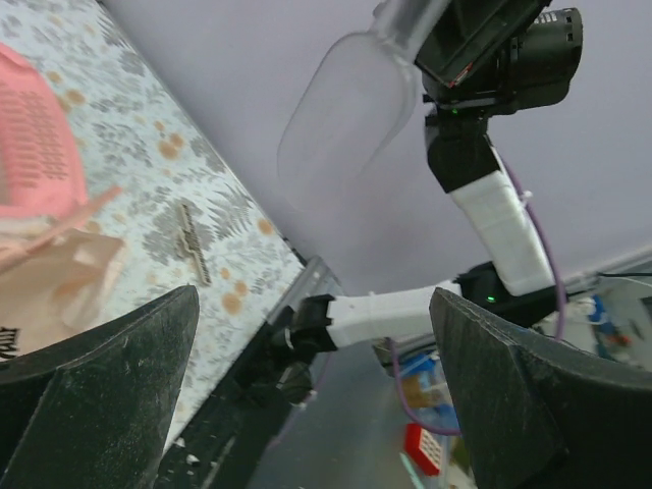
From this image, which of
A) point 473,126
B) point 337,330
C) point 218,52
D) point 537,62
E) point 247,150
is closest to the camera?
point 537,62

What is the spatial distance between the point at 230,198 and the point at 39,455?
2.475ft

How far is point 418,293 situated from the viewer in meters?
0.562

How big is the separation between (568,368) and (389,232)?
0.785 metres

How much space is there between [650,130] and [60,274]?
79.9 cm

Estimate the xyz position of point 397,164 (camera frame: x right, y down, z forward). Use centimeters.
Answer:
(15.5, -16.2, 77.4)

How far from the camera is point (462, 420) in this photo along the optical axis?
118 mm

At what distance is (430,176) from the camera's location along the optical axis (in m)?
0.768

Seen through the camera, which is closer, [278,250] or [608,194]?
[608,194]

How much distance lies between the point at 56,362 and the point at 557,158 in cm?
77.1

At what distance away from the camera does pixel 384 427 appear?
832mm

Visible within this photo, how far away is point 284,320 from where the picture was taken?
0.748 meters

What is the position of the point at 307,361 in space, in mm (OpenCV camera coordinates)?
(-17, 180, 639)

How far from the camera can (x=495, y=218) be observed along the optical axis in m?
0.429

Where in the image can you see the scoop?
[346, 107]

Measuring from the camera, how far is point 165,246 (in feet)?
2.057

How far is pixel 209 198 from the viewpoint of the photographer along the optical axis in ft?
2.465

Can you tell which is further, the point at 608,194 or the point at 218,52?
the point at 218,52
